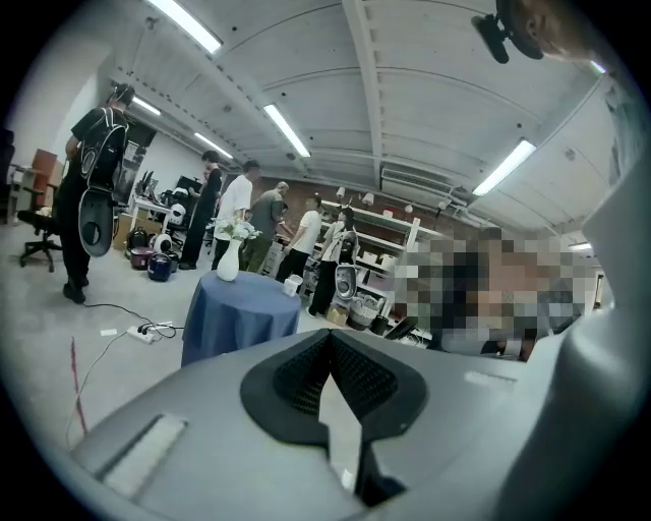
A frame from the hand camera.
- Which is the far one, the point at (x=192, y=289) or the point at (x=420, y=163)?
- The point at (x=420, y=163).
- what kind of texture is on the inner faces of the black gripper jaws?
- they're covered in a grid of small dots or bumps.
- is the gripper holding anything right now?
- no, there's nothing held in the gripper.
- What's the depth of the table at (x=239, y=315) in this frame, in feet?
- Approximately 1.5 feet.
- Any idea how far the table at (x=239, y=315) is from the point at (x=374, y=306), in feet?
- Approximately 6.7 feet.
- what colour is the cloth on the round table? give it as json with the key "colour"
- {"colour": "blue"}
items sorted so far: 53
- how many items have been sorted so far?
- 53 items have been sorted so far.
